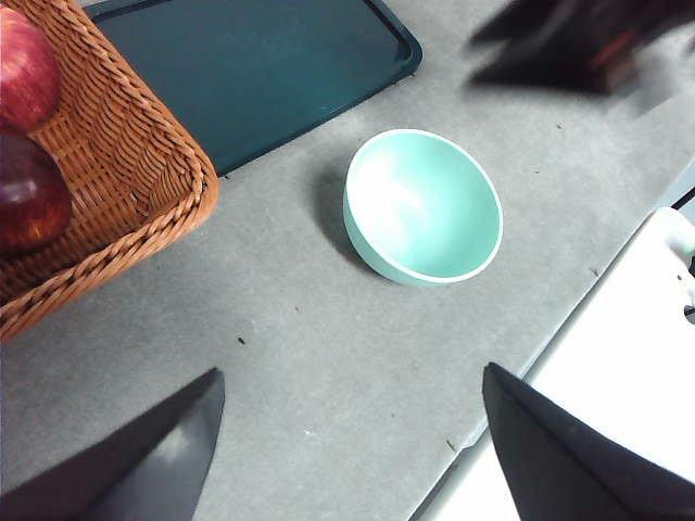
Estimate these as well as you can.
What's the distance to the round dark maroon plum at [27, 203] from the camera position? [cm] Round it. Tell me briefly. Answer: The round dark maroon plum at [27, 203] appears at a camera distance of 25 centimeters.
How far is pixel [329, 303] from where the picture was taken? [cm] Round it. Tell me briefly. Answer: The distance from the camera to pixel [329, 303] is 35 centimeters.
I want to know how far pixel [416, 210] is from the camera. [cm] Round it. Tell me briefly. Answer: The camera sees pixel [416, 210] at a depth of 41 centimeters.
